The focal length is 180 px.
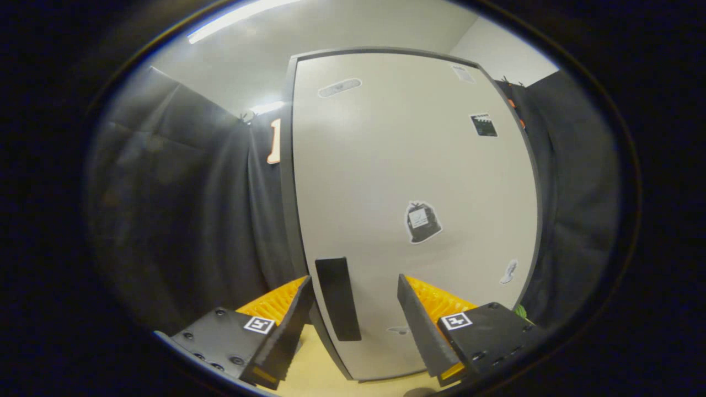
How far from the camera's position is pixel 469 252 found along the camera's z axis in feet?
0.56

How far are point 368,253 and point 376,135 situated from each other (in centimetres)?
14.6

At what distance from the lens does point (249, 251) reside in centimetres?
77.2

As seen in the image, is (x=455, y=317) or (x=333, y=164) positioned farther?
(x=333, y=164)

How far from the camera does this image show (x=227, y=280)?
61.0 centimetres

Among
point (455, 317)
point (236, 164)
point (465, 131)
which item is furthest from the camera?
point (236, 164)

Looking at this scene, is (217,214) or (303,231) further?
(217,214)

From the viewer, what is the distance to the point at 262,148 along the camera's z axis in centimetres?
81.9

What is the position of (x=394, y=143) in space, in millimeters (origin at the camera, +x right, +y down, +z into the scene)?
(40, -77, 181)

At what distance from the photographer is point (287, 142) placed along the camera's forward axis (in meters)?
0.20

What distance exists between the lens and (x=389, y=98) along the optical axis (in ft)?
0.59

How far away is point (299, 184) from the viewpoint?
7.73 inches

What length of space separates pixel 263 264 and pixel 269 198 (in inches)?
15.24

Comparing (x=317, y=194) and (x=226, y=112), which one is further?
(x=226, y=112)

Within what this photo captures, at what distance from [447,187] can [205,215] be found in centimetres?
89.8

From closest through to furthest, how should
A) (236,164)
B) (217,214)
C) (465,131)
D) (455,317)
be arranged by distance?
(455,317), (465,131), (217,214), (236,164)

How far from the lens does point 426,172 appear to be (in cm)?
17.8

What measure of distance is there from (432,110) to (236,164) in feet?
3.29

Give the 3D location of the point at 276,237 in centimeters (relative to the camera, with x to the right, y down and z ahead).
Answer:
(-37.4, 17.0, 76.1)

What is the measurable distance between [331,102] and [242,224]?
0.84 meters

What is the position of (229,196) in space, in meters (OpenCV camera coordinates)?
(-0.655, -0.056, 0.757)

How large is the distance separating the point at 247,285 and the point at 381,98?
100.4cm

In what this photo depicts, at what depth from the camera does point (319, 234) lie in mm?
193
